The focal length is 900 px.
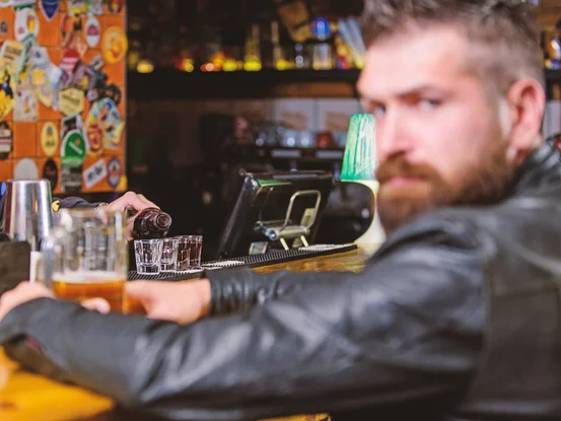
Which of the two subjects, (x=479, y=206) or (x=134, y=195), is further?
(x=134, y=195)

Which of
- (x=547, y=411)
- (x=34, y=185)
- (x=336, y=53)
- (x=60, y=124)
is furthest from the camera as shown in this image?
(x=336, y=53)

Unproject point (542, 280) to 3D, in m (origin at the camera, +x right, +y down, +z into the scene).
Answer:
(0.29, 0.08, 1.00)

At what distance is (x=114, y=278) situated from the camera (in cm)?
137

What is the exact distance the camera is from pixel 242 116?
7.33 meters

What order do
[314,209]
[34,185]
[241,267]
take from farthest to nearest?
1. [314,209]
2. [241,267]
3. [34,185]

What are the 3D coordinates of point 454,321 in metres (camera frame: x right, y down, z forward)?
(0.19, 0.12, 0.97)

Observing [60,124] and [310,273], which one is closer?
[310,273]

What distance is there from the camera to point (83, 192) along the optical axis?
15.0ft

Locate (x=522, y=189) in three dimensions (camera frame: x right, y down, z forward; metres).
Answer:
(0.33, -0.03, 1.21)

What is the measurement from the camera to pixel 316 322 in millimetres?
1003

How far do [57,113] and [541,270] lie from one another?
3710 mm

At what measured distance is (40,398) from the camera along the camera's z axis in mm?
1180

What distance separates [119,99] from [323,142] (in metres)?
2.35

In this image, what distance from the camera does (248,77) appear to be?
21.4 feet

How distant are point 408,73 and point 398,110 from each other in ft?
0.16

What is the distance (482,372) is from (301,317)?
21cm

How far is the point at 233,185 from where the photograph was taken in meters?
6.49

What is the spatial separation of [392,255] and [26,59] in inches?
138

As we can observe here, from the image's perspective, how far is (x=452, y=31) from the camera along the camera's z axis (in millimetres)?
1156

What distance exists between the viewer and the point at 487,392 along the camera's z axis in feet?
3.30

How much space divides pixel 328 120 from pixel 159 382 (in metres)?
6.29

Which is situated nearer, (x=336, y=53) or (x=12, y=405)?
(x=12, y=405)
